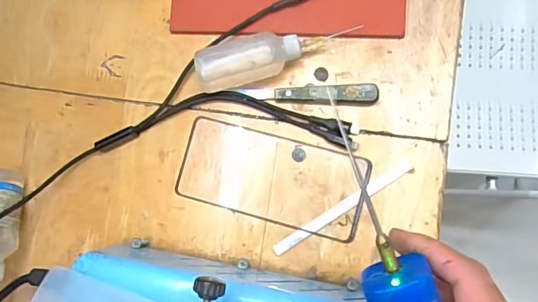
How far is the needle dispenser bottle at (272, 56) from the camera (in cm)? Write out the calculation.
Edge pixels: (197, 75), (363, 25)
True size ≈ 14.2 cm
Apparent size = sqrt((363 - 197)^2 + (75 - 25)^2) = 173 px
Focal length ≈ 460 px
Distance from the camera = focal length * true size / apparent size = 460 * 14.2 / 173 = 37.8 cm
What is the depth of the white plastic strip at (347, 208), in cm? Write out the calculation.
Edge pixels: (274, 253), (409, 163)
True size ≈ 13.3 cm
Apparent size = sqrt((409 - 274)^2 + (253 - 163)^2) = 162 px
Distance from the camera = focal length * true size / apparent size = 460 * 13.3 / 162 = 37.8 cm
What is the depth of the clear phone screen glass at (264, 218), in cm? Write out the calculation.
Edge pixels: (183, 156), (364, 204)
True size ≈ 15.6 cm
Apparent size = sqrt((364 - 183)^2 + (204 - 156)^2) = 187 px
Distance from the camera = focal length * true size / apparent size = 460 * 15.6 / 187 = 38.4 cm
